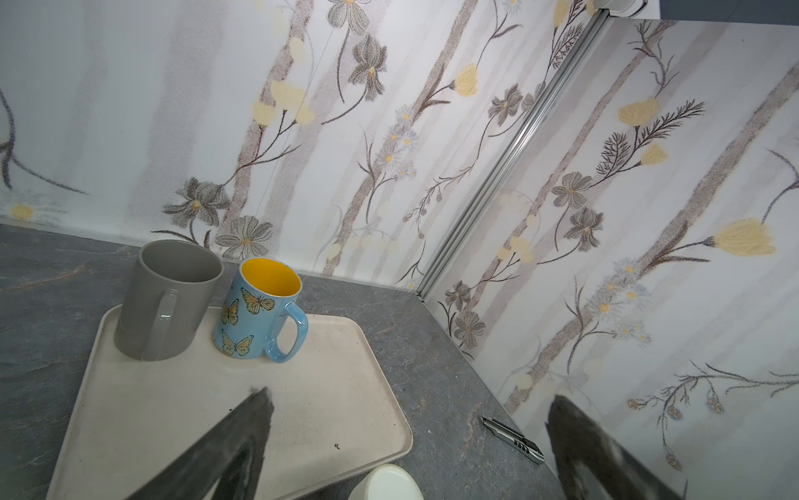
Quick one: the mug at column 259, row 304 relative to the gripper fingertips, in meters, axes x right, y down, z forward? (-0.193, 0.019, 0.266)
